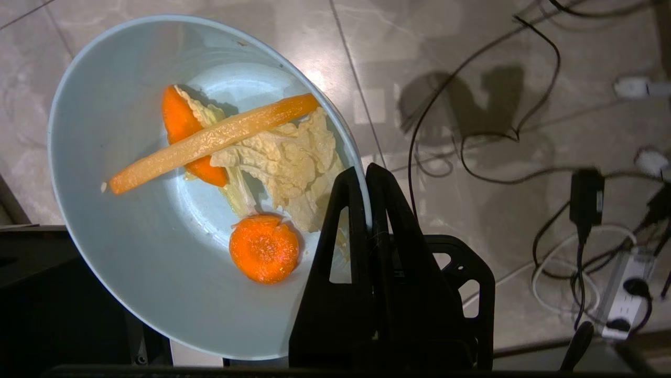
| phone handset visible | NO |
| the power strip camera range | 749 mm |
